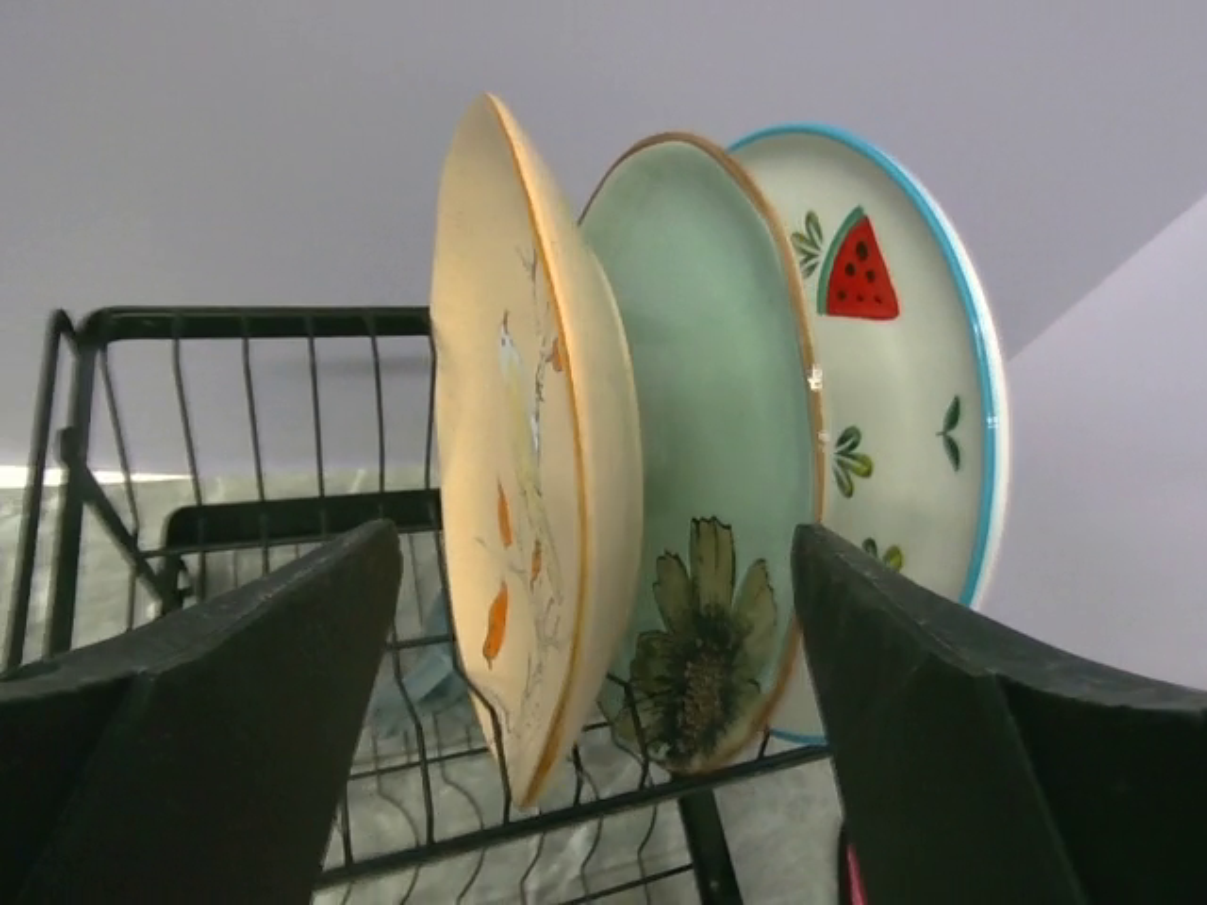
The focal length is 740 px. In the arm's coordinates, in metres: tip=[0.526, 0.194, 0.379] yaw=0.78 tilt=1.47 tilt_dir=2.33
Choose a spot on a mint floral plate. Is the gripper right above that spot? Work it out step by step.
Mint floral plate: at (727, 396)
Spot straight below the gripper: (461, 799)
Error right in the picture ~ 0.041 m
Error up in the picture ~ 0.060 m
Picture right, in the arm's axes = (cos(yaw), sin(yaw)) = (cos(0.78), sin(0.78)) = (0.711, 0.703)
Picture up, in the arm's axes = (-sin(yaw), cos(yaw)) = (-0.703, 0.711)
Move = error right * picture right + error up * picture up = 0.041 * (0.711, 0.703) + 0.060 * (-0.703, 0.711) = (-0.013, 0.071) m
New position = tip + move = (0.526, 0.194) + (-0.013, 0.071) = (0.513, 0.265) m
Length of the move = sqrt((-0.013)**2 + 0.071**2) = 0.072 m
Lined up (within 0.02 m)? 0.072 >= 0.02, so no
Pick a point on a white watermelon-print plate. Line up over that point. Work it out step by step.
White watermelon-print plate: at (896, 361)
Spot straight below the gripper: (461, 799)
Error right in the picture ~ 0.087 m
Error up in the picture ~ 0.071 m
Picture right, in the arm's axes = (cos(yaw), sin(yaw)) = (cos(0.78), sin(0.78)) = (0.711, 0.703)
Picture up, in the arm's axes = (-sin(yaw), cos(yaw)) = (-0.703, 0.711)
Move = error right * picture right + error up * picture up = 0.087 * (0.711, 0.703) + 0.071 * (-0.703, 0.711) = (0.012, 0.112) m
New position = tip + move = (0.526, 0.194) + (0.012, 0.112) = (0.538, 0.306) m
Length of the move = sqrt(0.012**2 + 0.112**2) = 0.113 m
Lined up to begin with (within 0.02 m)? 0.113 >= 0.02, so no
